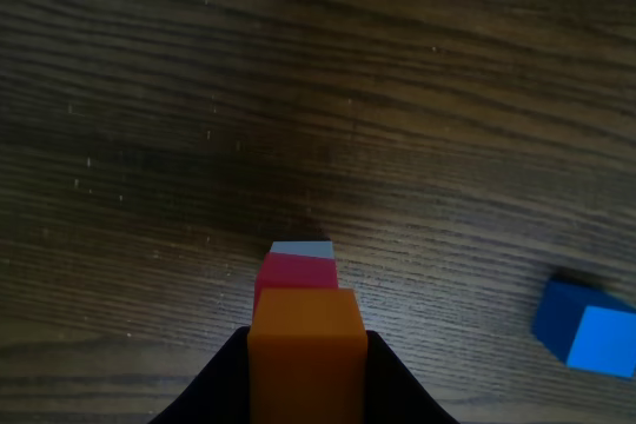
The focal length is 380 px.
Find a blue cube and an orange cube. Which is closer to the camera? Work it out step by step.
Blue cube: pixel (591, 329), depth ≈ 14.4 cm
Orange cube: pixel (306, 336), depth ≈ 8.0 cm
Depths: 8.0 < 14.4
Closer to the camera: orange cube
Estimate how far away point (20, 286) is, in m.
0.18
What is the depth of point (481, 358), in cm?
17.5
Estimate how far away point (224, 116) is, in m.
0.16
